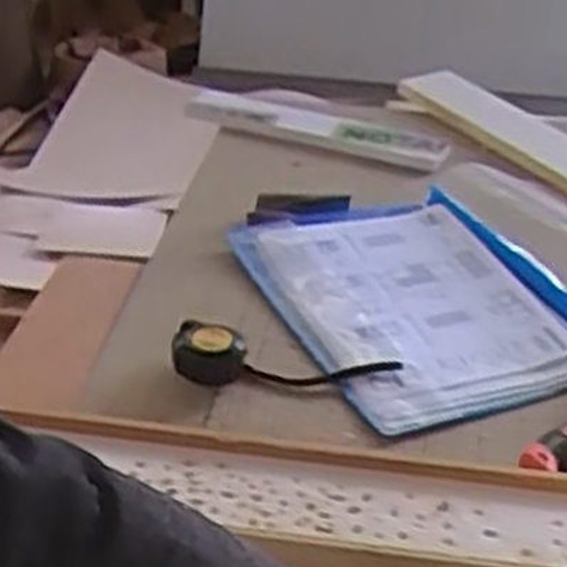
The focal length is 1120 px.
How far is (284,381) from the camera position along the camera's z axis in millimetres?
970

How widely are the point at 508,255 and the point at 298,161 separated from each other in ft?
1.074

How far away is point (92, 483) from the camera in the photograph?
433 mm

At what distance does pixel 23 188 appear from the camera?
2657mm

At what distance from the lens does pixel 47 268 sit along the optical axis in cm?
236.1

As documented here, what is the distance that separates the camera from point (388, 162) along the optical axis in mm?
1353

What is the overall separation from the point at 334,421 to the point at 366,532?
0.472ft

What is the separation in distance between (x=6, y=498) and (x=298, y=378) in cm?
59.0

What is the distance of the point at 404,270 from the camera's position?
3.682 feet

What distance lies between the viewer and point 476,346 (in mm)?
1010

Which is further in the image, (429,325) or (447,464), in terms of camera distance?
(429,325)

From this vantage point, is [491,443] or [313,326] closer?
[491,443]

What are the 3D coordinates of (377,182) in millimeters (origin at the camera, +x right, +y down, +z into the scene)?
(110, -118, 1326)

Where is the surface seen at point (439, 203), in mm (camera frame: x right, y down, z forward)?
(166, -84, 1197)

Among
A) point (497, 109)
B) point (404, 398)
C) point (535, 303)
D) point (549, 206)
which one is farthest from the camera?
point (497, 109)

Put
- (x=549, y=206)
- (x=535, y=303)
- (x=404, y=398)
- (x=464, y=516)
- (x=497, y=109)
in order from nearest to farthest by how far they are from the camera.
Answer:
(x=464, y=516), (x=404, y=398), (x=535, y=303), (x=549, y=206), (x=497, y=109)

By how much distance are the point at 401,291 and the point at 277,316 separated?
0.418 ft

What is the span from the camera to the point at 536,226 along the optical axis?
1170 millimetres

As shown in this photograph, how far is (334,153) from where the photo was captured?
136.9cm

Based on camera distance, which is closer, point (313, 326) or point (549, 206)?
point (313, 326)

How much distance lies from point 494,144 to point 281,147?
25.8cm

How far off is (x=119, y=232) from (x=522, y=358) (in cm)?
160.5

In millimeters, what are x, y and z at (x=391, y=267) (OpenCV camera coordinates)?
(109, -16, 1128)
